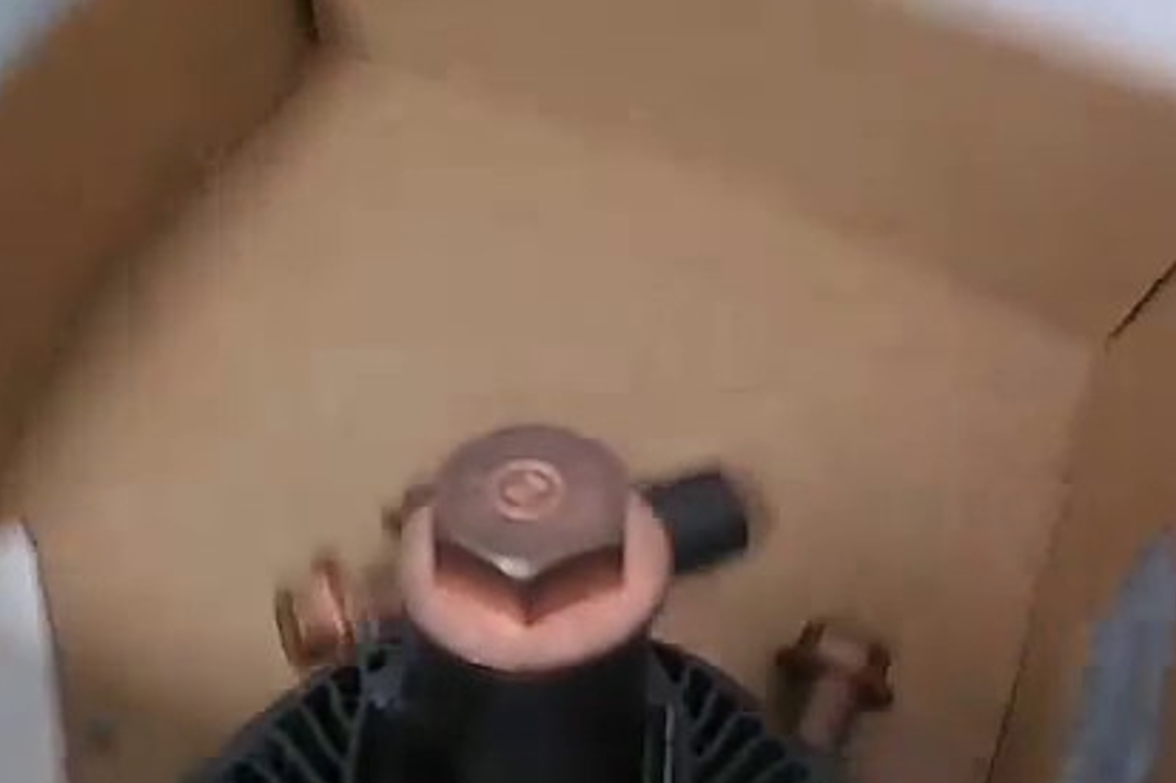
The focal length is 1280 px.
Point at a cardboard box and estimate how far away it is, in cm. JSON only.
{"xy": [428, 140], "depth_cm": 28.6}
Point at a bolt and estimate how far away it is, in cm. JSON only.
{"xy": [531, 502], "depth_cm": 10.4}
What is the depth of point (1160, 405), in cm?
23.2
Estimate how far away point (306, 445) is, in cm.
24.9
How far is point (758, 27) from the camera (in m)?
0.24
